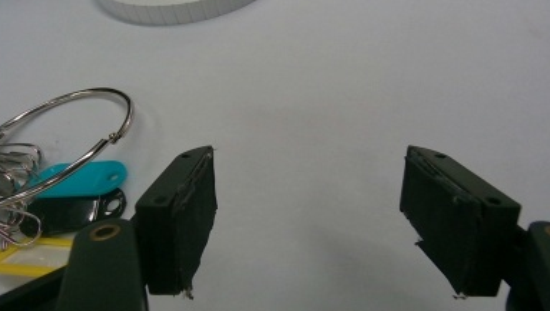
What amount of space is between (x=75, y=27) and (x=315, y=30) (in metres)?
0.184

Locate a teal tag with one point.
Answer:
(79, 175)

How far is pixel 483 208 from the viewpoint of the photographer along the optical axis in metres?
0.065

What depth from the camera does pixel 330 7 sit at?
22.8 centimetres

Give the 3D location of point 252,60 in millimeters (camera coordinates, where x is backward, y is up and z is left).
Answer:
(-204, 62, 14)

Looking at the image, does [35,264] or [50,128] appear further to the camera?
[50,128]

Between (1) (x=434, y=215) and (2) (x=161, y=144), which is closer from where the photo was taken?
(1) (x=434, y=215)

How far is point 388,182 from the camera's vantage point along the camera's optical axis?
151mm

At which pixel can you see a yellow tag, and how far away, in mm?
[22,258], 134 mm

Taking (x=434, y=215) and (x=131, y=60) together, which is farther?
(x=131, y=60)

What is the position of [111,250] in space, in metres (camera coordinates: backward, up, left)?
(-0.062, -0.019, 0.032)

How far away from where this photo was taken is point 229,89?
0.192m

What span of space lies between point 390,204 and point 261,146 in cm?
7.1

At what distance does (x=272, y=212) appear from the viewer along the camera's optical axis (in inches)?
5.80

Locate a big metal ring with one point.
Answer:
[86, 131]

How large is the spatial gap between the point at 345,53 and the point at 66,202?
0.178 metres

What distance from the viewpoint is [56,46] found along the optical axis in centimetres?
22.8

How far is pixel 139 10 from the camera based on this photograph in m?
0.228

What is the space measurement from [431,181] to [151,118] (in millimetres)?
156

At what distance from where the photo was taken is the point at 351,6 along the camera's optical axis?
0.746ft
